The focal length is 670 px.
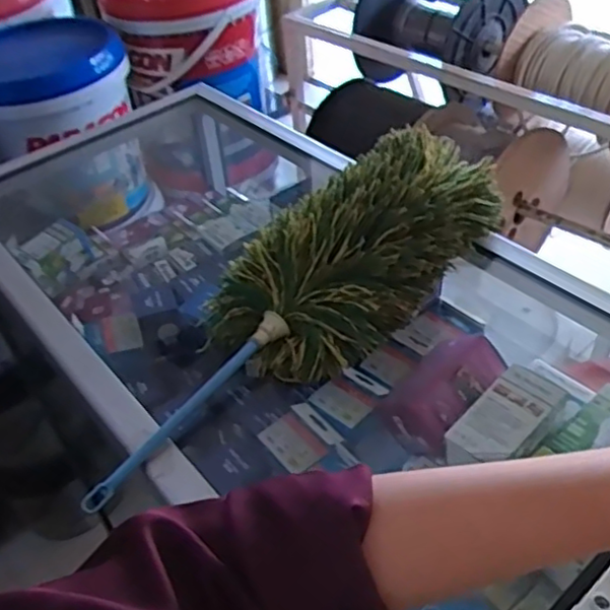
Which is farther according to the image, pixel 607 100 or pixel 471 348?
pixel 607 100

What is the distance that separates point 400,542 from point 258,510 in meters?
0.07

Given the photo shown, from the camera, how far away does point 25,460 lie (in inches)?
55.78

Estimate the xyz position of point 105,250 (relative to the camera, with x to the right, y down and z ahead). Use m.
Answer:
(-0.272, -0.075, 0.899)

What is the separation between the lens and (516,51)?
140.8 centimetres

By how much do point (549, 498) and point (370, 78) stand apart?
159.3 cm

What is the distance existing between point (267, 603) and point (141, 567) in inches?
2.29

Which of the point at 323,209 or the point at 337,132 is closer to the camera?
the point at 323,209

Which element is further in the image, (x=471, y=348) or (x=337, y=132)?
(x=337, y=132)

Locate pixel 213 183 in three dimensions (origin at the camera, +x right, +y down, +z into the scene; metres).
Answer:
(-0.141, -0.187, 1.025)

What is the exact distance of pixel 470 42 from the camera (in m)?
1.48

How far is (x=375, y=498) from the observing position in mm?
291

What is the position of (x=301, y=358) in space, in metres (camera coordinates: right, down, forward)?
(-0.002, 0.042, 0.514)

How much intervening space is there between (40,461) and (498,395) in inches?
45.43

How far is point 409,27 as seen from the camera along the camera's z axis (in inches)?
63.64

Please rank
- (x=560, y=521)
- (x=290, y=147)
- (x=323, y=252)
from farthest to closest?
1. (x=290, y=147)
2. (x=323, y=252)
3. (x=560, y=521)

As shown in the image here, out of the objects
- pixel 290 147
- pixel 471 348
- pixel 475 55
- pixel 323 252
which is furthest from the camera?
pixel 475 55

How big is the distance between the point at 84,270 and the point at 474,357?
0.54 m

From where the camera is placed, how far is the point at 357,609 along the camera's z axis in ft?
0.94

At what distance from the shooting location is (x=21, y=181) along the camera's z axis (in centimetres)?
83.6

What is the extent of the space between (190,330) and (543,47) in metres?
1.06

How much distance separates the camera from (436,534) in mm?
279

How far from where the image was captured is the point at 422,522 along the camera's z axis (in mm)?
280
